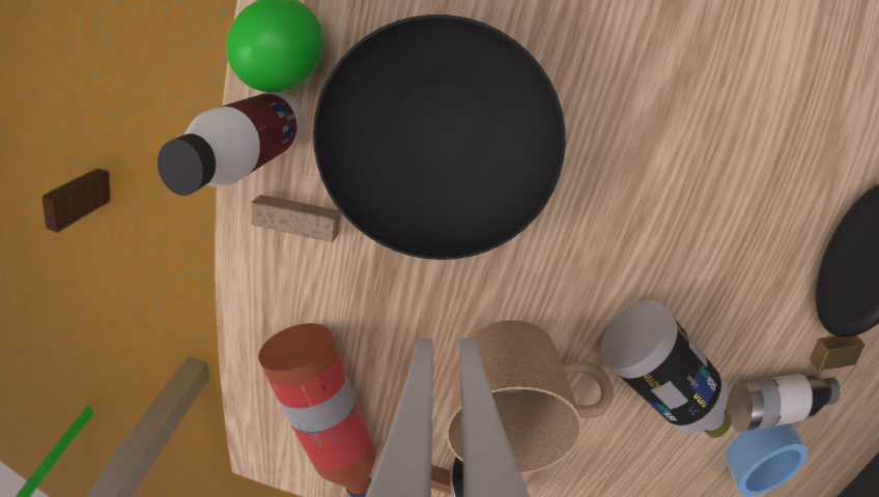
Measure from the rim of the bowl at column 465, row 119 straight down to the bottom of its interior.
4.4 cm
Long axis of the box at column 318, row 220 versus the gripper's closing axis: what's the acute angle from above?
12 degrees
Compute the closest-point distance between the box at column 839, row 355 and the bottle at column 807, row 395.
0.6 cm
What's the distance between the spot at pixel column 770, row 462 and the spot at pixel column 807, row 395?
15.5 cm
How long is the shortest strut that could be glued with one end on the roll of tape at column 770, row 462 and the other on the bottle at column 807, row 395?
2.7 cm
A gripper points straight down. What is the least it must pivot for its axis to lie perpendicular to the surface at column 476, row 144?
0 degrees
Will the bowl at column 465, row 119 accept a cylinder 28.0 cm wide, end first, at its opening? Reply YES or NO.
NO
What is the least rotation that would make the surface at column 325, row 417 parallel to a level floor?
33 degrees
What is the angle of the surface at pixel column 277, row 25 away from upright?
55 degrees
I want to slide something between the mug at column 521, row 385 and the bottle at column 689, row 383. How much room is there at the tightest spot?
0.6 cm
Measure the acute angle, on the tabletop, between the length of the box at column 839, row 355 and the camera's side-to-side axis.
2 degrees
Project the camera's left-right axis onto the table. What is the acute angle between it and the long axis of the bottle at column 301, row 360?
80 degrees
